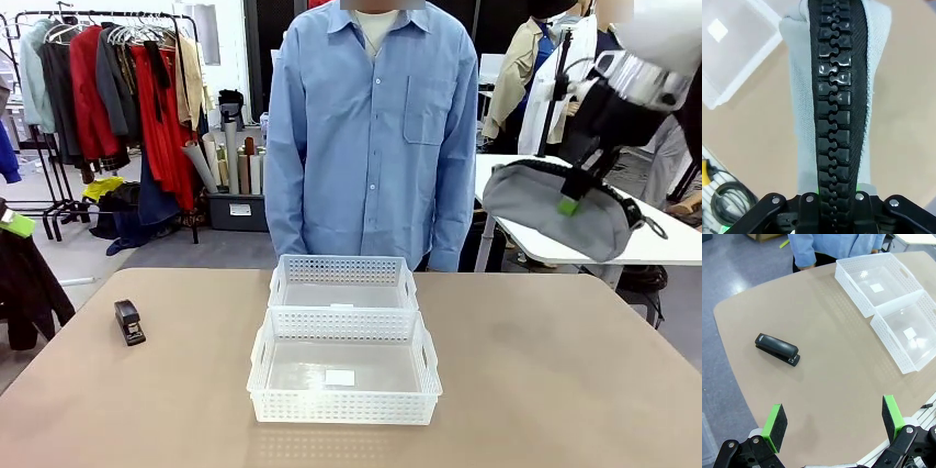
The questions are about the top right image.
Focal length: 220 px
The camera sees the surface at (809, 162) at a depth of 12.6 cm.
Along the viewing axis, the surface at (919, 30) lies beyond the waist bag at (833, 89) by 36.1 cm.
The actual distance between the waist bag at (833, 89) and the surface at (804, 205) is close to 5.6 cm.
